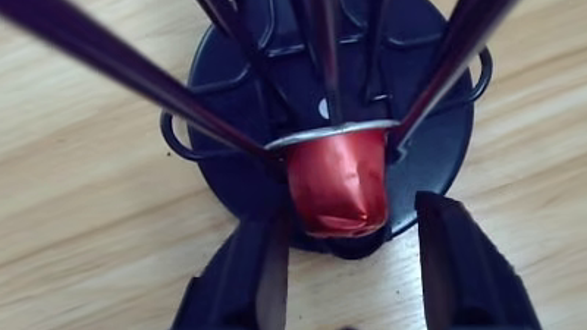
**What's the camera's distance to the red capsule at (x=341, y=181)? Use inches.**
Around 4 in

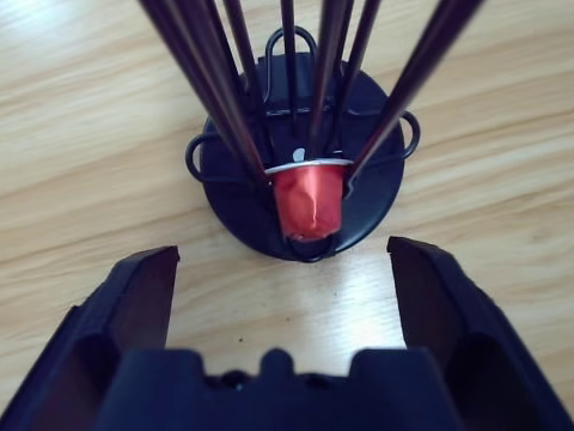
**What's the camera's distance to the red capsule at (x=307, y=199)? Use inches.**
Around 5 in

